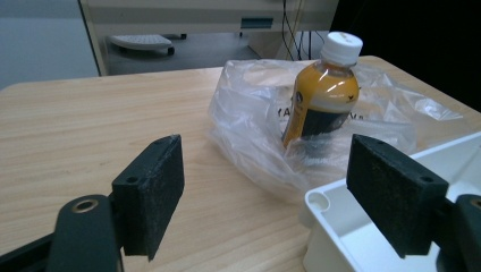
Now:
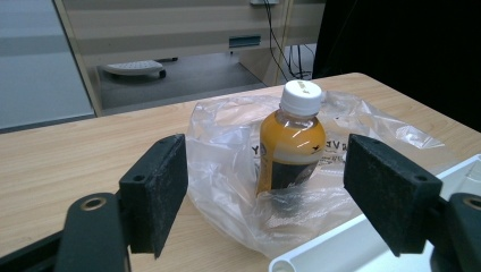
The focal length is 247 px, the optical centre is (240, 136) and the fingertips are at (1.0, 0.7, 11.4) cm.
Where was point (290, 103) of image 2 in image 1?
[332, 51]
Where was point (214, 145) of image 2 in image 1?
[248, 96]
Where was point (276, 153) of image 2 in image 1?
[312, 101]
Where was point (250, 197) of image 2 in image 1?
[279, 145]
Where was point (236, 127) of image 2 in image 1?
[262, 88]
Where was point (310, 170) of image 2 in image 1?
[340, 121]
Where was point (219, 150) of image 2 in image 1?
[253, 100]
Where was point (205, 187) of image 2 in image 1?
[243, 130]
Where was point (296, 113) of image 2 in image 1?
[336, 61]
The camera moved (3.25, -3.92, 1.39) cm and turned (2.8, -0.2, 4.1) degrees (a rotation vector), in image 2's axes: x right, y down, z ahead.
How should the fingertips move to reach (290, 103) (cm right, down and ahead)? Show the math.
Match in image 1: (332, 51)
Lens distortion: small
Corrected for the turn = (332, 51) rotated by (-2.8, 0.2, -4.1) degrees = (326, 58)
Disparity in y = 58 - 103 = -45 px
Pixels from centre = 58 - 136 = -78 px
Depth = (focal length * move down - pixels from centre * move ahead) / disparity = (247 * (-3.92) - (-78) * 1.39) / (-45) = (-968.24 - (-108.42)) / (-45) = -859.82 / (-45) = 19.1 cm
Right of the camera = (x - centre x) * depth / focal length = (290 - 240) * 19.1 / 247 = 3.9 cm
Down from the camera = (y - centre y) * depth / focal length = (103 - 136) * 19.1 / 247 = -2.6 cm
Offset = (right, down, depth) - fingertips = (3.9, -2.6, 19.1) - (1.0, 0.7, 11.4) = (2.9, -3.3, 7.7) cm
Is that point where the fingertips would close? no
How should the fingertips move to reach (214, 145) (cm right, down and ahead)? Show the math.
Match in image 1: (248, 96)
Lens distortion: small
Corrected for the turn = (248, 96) rotated by (-2.8, 0.2, -4.1) degrees = (246, 108)
Disparity in y = 108 - 145 = -37 px
Pixels from centre = 108 - 136 = -28 px
Depth = (focal length * move down - pixels from centre * move ahead) / disparity = (247 * (-3.92) - (-28) * 1.39) / (-37) = (-968.24 - (-38.92)) / (-37) = -929.32 / (-37) = 25.1 cm
Right of the camera = (x - centre x) * depth / focal length = (214 - 240) * 25.1 / 247 = -2.6 cm
Down from the camera = (y - centre y) * depth / focal length = (145 - 136) * 25.1 / 247 = 0.9 cm
Offset = (right, down, depth) - fingertips = (-2.6, 0.9, 25.1) - (1.0, 0.7, 11.4) = (-3.6, 0.2, 13.7) cm
Is that point where the fingertips would close? no
